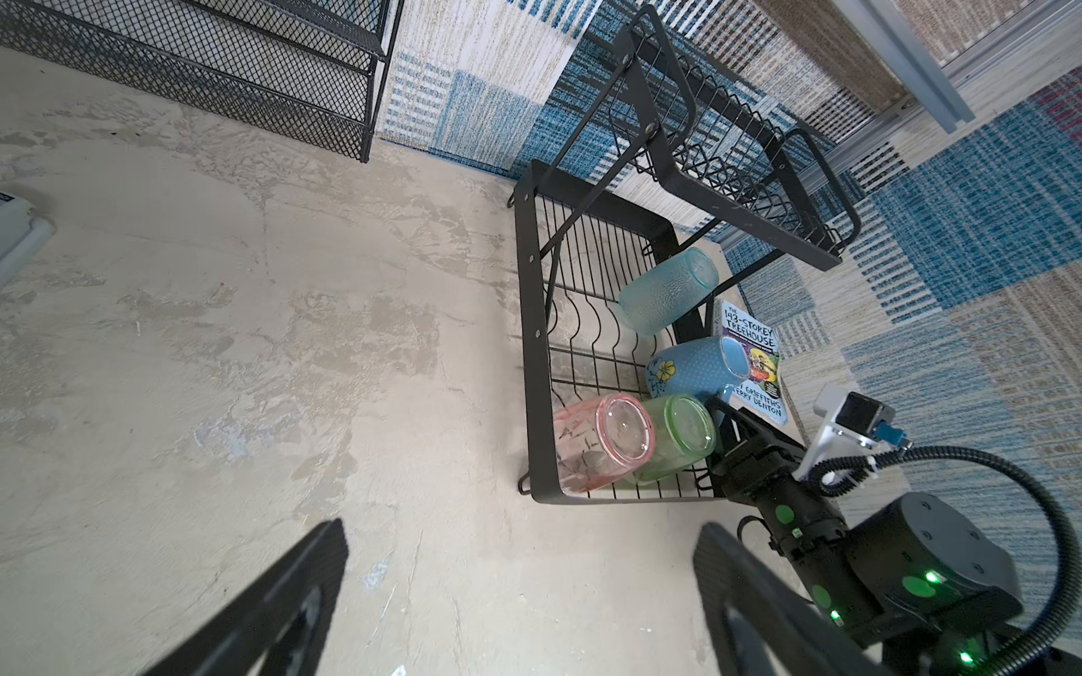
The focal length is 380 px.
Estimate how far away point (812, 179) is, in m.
0.724
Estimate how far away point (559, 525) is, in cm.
39.3
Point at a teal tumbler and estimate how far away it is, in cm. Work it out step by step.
Pixel: (674, 287)
Edges: (622, 323), (711, 261)
Apparent size = sqrt((711 - 622)^2 + (323 - 261)^2) = 108 px
Physical size: about 13.9 cm
Distance from the camera = focal length * physical size / apparent size = 380 * 13.9 / 108 = 48.9 cm
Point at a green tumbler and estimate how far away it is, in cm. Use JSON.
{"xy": [685, 437], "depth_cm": 36.9}
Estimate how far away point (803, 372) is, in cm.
75.3
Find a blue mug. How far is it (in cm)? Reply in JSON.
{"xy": [704, 367], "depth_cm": 45.1}
